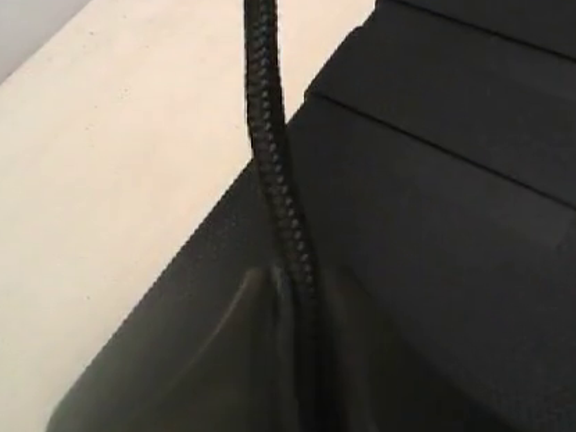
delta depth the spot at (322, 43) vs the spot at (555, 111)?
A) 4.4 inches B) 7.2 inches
A
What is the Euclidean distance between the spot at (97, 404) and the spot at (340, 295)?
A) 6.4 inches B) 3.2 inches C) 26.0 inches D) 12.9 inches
B
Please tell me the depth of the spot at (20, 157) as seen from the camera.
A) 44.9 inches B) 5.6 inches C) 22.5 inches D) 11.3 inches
D
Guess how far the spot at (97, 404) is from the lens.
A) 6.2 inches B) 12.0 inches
A
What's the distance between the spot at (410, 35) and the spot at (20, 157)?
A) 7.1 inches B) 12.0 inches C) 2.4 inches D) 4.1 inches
A
